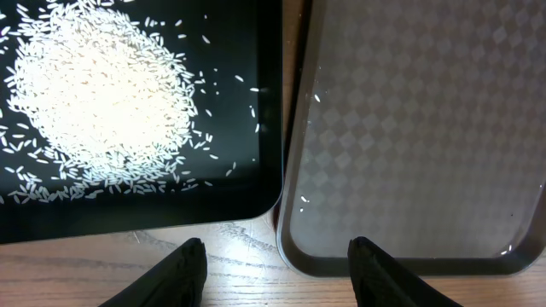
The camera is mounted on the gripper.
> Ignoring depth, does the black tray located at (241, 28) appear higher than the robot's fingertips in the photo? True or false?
True.
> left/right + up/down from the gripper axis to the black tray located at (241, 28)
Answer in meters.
Left by 0.023 meters and up by 0.066 meters.
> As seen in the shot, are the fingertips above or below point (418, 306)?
Above.
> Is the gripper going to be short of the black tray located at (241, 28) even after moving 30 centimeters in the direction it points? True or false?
False.
